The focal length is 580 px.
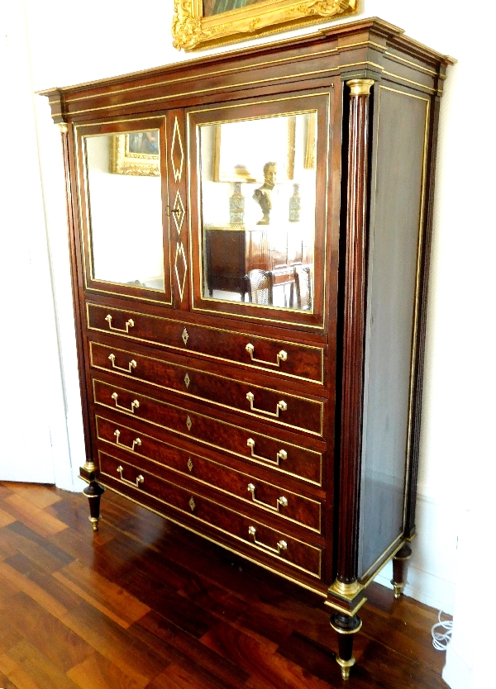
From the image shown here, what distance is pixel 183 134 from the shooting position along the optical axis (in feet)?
6.00

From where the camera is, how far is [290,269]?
5.55 ft

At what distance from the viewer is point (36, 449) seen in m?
3.03

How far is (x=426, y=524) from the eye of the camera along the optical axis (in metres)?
2.12

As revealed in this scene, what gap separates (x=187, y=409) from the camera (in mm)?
2068

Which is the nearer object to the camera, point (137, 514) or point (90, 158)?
point (90, 158)

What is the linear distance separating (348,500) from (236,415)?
0.45 meters

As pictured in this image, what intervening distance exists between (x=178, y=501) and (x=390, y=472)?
81cm

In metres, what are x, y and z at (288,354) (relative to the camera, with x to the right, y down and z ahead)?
(0.12, 0.03, 1.71)

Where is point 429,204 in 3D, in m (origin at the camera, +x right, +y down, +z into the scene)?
(0.57, -0.44, 1.83)

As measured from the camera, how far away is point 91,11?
2555 mm

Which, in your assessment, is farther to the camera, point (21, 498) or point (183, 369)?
point (21, 498)

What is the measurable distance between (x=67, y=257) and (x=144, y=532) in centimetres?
133

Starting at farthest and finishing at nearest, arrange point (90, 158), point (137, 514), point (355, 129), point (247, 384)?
1. point (137, 514)
2. point (90, 158)
3. point (247, 384)
4. point (355, 129)

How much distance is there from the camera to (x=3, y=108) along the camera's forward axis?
2670 millimetres

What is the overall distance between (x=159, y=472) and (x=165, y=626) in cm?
54

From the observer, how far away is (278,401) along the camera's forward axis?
1776mm

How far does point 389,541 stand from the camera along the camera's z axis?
1973 mm

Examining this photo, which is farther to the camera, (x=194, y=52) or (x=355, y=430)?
(x=194, y=52)

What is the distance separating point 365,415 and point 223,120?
962mm

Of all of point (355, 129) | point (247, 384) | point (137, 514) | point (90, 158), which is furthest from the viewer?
point (137, 514)

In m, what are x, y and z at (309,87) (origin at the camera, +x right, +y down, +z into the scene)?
(0.16, -0.67, 1.51)

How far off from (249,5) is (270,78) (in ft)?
2.11
